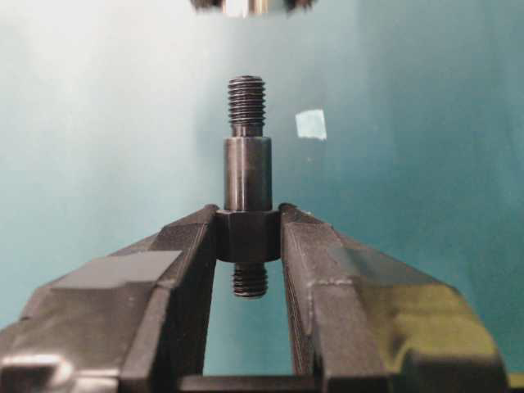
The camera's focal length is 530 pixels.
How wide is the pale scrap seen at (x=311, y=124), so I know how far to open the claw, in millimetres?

11

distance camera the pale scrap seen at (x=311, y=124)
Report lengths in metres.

0.197

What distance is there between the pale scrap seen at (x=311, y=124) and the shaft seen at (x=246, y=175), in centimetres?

6.0

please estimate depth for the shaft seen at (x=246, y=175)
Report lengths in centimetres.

14.6

